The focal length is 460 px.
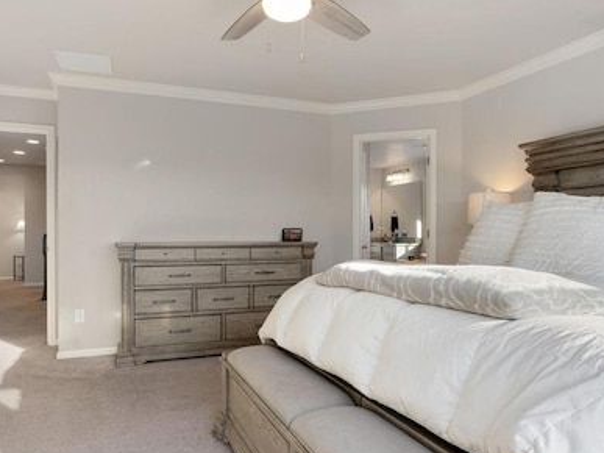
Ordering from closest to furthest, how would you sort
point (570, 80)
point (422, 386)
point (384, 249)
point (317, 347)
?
1. point (422, 386)
2. point (317, 347)
3. point (570, 80)
4. point (384, 249)

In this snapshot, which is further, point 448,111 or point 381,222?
point 381,222

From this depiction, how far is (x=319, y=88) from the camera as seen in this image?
14.0ft

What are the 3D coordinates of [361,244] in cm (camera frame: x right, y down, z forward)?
(63, 20, 493)

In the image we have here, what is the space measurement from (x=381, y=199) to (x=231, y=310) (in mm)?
5830

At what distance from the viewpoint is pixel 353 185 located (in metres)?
4.87

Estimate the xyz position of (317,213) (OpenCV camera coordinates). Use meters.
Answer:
(0.16, -0.13, 4.87)

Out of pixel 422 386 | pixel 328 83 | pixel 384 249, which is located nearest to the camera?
pixel 422 386

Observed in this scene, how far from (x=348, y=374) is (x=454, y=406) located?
0.50m

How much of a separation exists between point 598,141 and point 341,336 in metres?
2.43

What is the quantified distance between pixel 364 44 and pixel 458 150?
1626 millimetres

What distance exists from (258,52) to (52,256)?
279 cm

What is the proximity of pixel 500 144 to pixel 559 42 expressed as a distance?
906mm

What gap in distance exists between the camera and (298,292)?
7.53ft

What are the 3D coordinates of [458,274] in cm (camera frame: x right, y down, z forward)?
(52, 16, 154)

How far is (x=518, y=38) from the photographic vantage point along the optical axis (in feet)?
10.6

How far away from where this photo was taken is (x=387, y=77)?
400cm

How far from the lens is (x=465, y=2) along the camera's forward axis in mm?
2736

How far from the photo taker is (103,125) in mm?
4050

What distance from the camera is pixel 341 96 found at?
14.9 ft

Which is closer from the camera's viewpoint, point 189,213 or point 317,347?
point 317,347

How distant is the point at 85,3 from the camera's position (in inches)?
106

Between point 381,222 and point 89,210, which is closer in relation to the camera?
point 89,210
